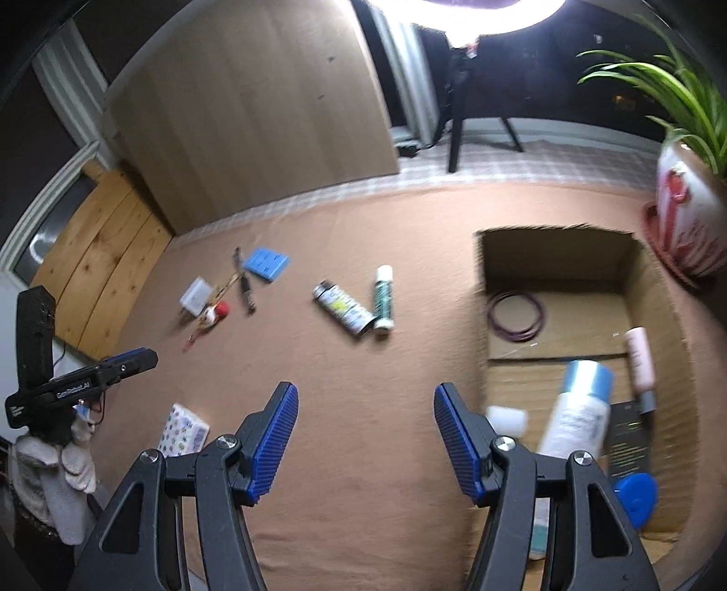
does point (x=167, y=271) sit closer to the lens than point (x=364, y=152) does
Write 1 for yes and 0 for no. 0
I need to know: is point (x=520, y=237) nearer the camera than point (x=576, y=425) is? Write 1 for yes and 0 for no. 0
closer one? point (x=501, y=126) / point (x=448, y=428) point (x=448, y=428)
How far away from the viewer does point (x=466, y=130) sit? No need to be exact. 42 cm
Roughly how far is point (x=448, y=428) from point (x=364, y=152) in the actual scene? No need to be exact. 41 cm
